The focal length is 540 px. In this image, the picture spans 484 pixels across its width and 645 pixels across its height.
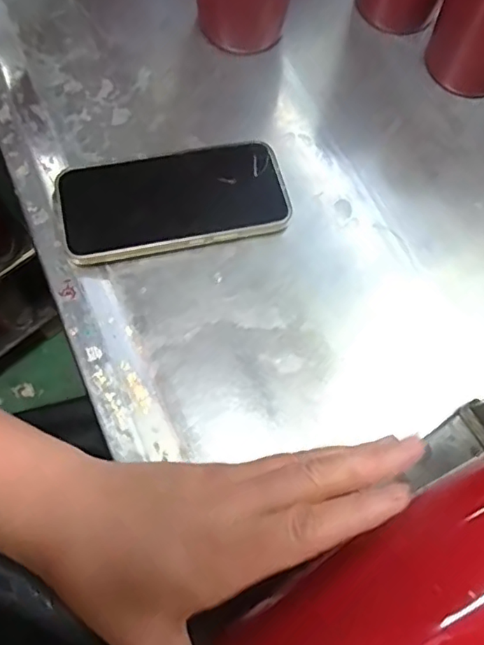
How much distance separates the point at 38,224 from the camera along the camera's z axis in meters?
0.372

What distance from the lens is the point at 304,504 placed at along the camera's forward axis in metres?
0.227

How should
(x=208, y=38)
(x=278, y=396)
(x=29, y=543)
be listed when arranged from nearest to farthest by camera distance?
(x=29, y=543) < (x=278, y=396) < (x=208, y=38)

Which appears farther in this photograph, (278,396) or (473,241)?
(473,241)

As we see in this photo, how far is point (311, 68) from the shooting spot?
1.467 ft

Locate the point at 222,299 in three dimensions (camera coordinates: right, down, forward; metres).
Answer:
(-0.013, -0.016, 0.366)

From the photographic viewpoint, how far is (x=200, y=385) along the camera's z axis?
34.8cm

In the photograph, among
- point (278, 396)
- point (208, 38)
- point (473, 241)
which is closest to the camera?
point (278, 396)

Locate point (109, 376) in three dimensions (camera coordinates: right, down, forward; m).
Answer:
(-0.083, 0.033, 0.341)

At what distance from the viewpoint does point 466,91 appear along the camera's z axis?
0.444 metres

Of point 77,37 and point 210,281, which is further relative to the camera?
point 77,37

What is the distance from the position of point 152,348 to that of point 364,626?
0.203m

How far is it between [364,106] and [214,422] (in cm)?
28.5

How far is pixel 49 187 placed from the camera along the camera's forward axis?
0.379 meters

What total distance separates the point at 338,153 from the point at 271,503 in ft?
0.935

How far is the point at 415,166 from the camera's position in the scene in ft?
1.368

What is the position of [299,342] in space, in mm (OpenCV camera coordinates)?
(38, 13, 362)

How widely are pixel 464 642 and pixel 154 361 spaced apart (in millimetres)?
224

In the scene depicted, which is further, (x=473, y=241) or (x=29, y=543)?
(x=473, y=241)

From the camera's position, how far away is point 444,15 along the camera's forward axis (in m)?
0.416

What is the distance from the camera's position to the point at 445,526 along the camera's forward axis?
0.222 metres

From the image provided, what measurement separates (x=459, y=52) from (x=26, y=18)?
0.349 metres

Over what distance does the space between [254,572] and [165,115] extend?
33.3 centimetres
